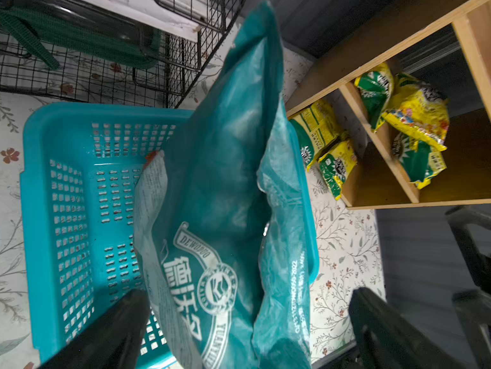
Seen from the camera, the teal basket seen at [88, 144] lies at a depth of 264 millimeters.
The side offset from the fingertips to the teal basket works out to 194 millimeters to the left.
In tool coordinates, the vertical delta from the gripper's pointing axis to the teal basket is 1 millimeter up.
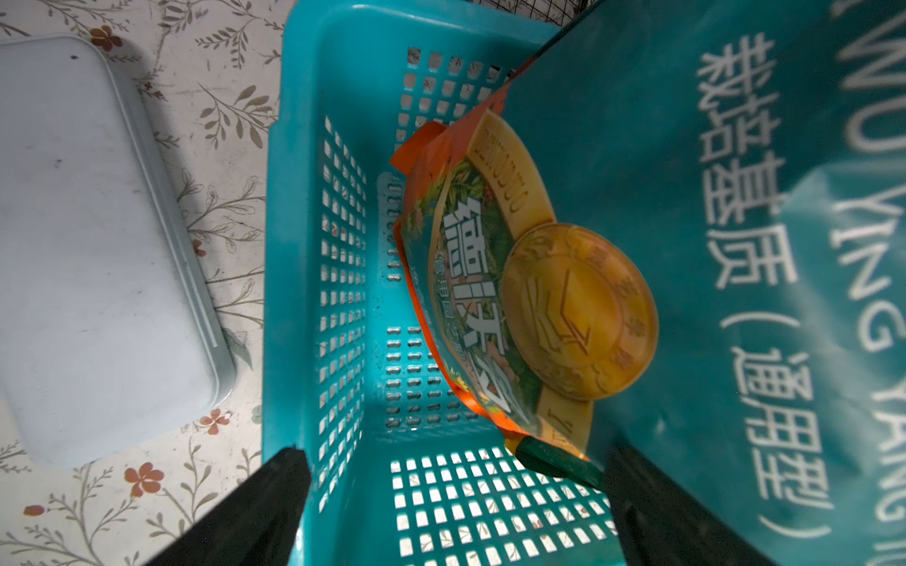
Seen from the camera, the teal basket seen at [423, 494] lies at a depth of 194 millimeters.
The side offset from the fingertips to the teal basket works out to 18 millimeters to the left.
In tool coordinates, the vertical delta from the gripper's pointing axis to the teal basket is 109 millimeters down.
